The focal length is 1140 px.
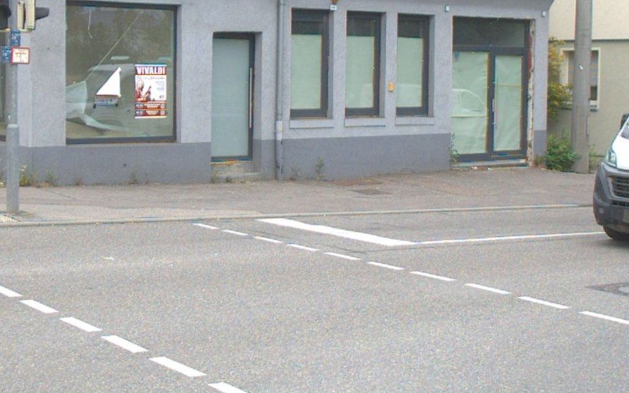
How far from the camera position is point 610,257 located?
13.0m

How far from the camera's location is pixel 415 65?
22260mm

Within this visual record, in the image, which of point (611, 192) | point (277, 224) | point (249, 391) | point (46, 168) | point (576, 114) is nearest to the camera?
point (249, 391)

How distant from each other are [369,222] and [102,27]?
8107mm

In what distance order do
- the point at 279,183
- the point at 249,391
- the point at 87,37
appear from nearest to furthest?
1. the point at 249,391
2. the point at 279,183
3. the point at 87,37

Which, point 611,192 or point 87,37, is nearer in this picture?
point 611,192

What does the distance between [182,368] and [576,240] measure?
28.1ft

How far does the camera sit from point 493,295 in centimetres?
1022

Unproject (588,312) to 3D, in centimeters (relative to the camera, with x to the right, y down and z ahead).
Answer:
(225, 90, 966)

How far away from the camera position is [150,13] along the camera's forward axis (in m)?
20.2

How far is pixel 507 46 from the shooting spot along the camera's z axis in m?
23.8

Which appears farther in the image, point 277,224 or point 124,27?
point 124,27

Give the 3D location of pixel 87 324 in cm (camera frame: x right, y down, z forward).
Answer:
(-163, 88, 813)

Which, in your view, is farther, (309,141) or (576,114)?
(576,114)

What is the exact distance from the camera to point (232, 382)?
6.72 m

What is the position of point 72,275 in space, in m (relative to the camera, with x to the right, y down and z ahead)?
(-2.18, 0.68, 10.19)

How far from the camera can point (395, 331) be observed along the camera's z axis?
8.47 metres

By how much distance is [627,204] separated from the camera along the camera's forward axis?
14.1 metres

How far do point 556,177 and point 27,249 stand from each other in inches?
533

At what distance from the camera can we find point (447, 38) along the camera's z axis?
2240 centimetres

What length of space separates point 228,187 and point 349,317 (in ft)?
32.9

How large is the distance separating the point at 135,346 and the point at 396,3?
14919 millimetres

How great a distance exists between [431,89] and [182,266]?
12.3m
